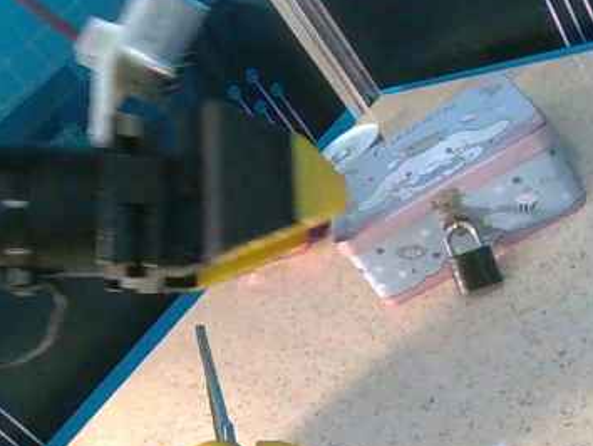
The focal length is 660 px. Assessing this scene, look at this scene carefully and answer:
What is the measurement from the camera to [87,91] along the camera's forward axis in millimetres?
771

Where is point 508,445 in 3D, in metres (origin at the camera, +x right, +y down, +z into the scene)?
(0.118, 0.125, 0.376)

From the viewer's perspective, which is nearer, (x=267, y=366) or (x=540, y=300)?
(x=540, y=300)

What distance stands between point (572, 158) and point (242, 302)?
1.141 ft

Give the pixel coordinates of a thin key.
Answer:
(216, 391)

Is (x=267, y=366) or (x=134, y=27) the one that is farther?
(x=267, y=366)

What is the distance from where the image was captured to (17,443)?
0.731 m

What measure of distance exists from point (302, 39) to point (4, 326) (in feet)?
1.801

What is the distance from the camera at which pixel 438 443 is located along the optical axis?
404 mm

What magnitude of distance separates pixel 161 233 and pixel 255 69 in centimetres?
69.6

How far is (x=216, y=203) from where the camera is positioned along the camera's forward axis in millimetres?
237

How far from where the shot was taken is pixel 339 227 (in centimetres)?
52.6

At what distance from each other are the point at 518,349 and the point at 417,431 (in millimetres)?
82

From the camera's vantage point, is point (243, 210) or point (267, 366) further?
point (267, 366)

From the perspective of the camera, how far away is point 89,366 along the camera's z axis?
780mm

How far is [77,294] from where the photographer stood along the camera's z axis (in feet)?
2.526

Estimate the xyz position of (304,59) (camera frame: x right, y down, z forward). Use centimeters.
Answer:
(0.9, -23.3, 94.3)

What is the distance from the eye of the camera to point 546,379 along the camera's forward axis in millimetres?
394
